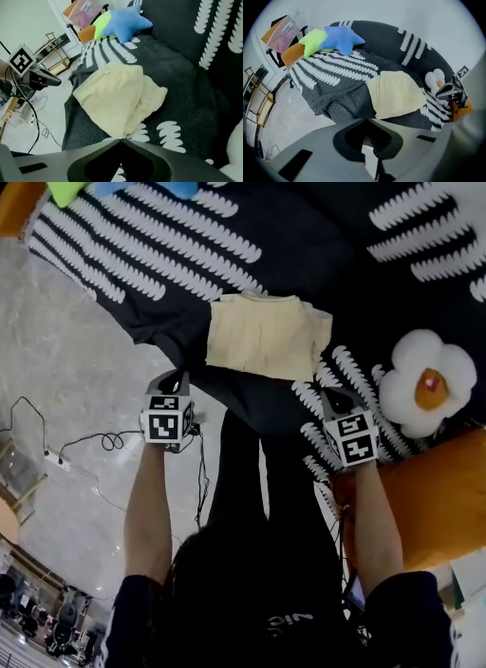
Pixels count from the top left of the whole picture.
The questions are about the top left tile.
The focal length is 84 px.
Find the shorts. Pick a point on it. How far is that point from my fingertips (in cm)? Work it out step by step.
Where the fingertips would meet: pixel (116, 138), depth ≈ 10.7 cm
Shorts: pixel (115, 97), depth ≈ 21.9 cm
Ahead = object depth - fingertip depth = 21.9 - 10.7 = 11.2 cm
Right of the fingertips ≈ -1.0 cm
Down from the fingertips ≈ -5.6 cm
Straight-line distance = √(ahead² + right² + down²) = √(11.2² + (-1.0)² + (-5.6)²) = 12.6 cm
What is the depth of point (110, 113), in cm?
20.5
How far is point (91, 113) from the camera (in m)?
0.23
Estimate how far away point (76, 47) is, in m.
1.46
